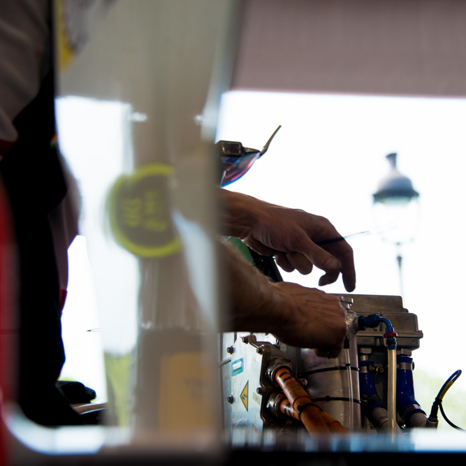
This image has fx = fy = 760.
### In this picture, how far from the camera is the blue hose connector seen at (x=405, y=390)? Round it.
roughly 100 centimeters

